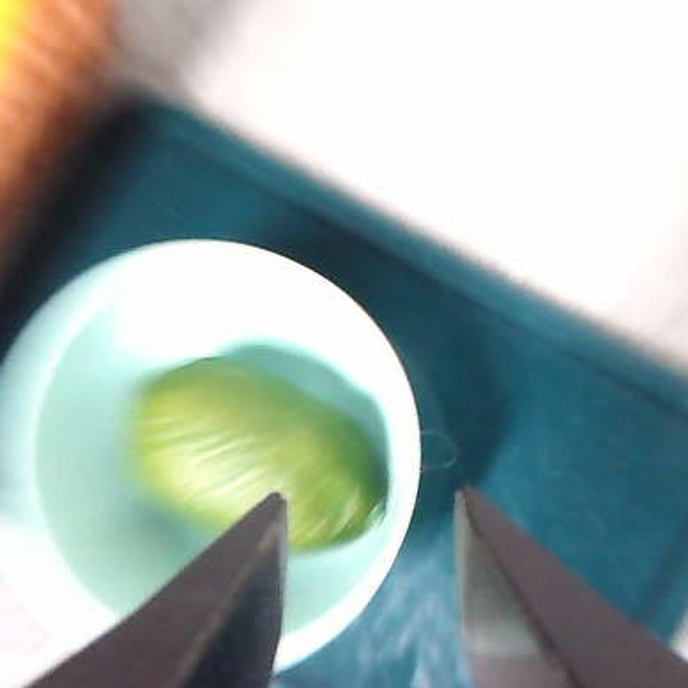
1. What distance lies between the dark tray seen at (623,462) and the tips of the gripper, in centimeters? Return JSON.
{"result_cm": 15.4}
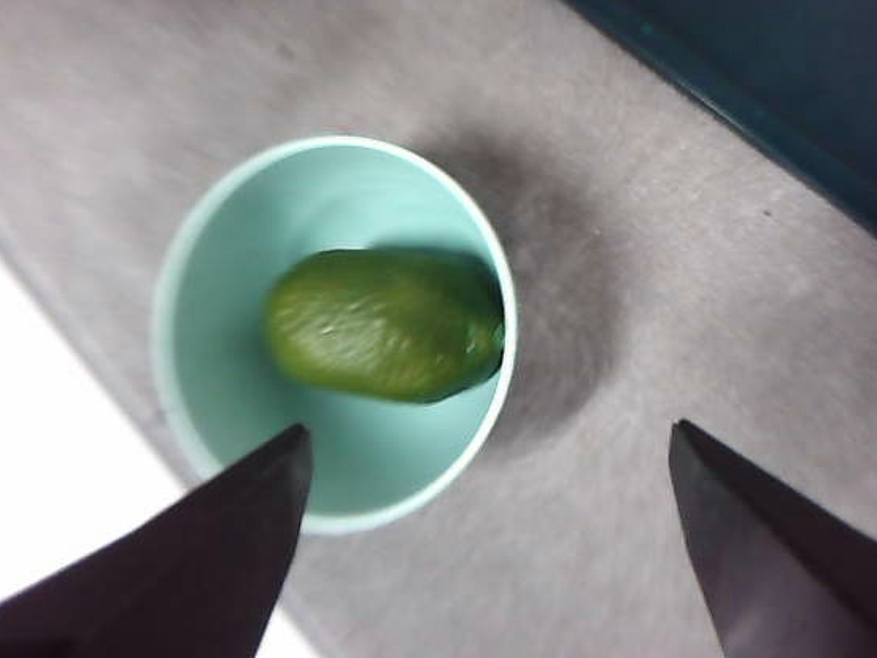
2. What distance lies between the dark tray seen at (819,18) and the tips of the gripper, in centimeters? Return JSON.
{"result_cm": 19.3}
